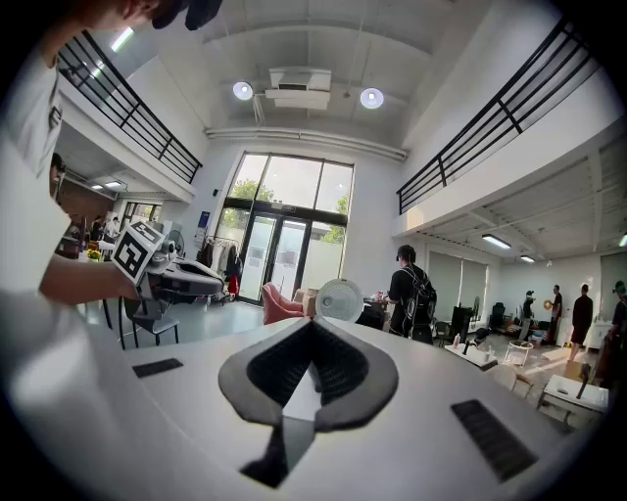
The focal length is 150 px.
### Which one is more distant from the lens: the spot at <373, 119> or the spot at <412, 223>?
the spot at <373, 119>

### How far would I have to move to get from the spot at <216, 248> to the spot at <247, 150> in a straight line?
3.24 meters

### Along the camera's optical axis, how much farther is the spot at <216, 248> than the spot at <269, 298>?
1.22 meters

### Along the viewing direction, how far away is the spot at <287, 256>?
3.65 meters

### I want to know how far the spot at <247, 150> is from the camera.
4.04 meters

### Estimate the distance from the camera to the spot at <443, 268>.
3.42 meters

### How far would I have to move to get from the spot at <373, 119> to the spot at <287, 256> in a straight line?
4.67 meters

